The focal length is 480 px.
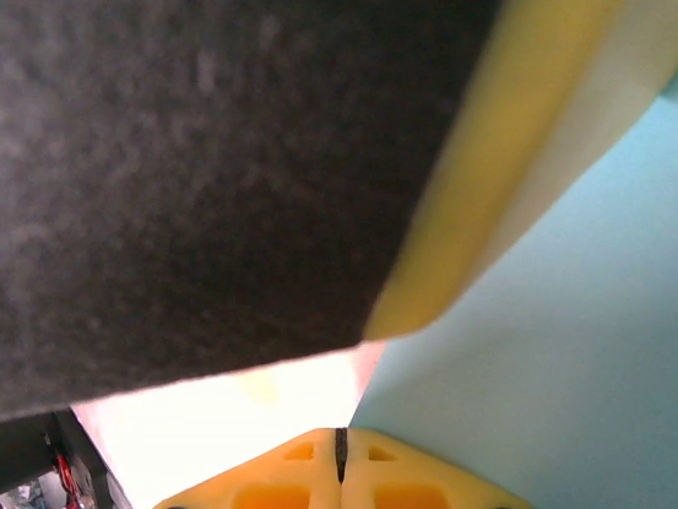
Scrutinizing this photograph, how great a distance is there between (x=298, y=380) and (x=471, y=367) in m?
0.05

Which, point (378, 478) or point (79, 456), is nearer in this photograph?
point (378, 478)

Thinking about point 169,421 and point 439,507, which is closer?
point 439,507

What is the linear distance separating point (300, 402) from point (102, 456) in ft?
0.90

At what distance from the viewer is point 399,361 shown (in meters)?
0.08

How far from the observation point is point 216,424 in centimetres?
15.3

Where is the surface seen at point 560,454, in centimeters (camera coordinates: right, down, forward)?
(3.0, 2.7, 6.4)

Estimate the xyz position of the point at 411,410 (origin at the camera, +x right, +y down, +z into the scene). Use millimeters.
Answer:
(13, 27, 83)

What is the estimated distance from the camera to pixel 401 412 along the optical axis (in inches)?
3.36

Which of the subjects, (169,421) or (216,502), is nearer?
(216,502)

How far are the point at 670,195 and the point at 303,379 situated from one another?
80 mm

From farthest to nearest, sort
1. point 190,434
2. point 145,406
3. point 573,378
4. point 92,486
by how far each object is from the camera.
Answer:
point 92,486 → point 145,406 → point 190,434 → point 573,378

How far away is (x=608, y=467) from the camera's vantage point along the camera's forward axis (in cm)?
6.0

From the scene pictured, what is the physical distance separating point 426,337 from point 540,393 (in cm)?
1.9

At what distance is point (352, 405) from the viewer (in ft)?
0.32

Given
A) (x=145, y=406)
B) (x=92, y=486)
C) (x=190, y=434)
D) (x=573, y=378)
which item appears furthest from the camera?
(x=92, y=486)

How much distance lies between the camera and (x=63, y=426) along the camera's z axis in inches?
13.75

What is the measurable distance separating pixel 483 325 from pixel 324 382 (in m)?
0.04

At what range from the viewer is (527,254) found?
62mm

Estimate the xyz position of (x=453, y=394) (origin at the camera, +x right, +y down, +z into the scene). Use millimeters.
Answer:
(18, 22, 76)

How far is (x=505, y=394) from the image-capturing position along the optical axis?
0.225 feet

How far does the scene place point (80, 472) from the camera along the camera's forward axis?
34.1 cm
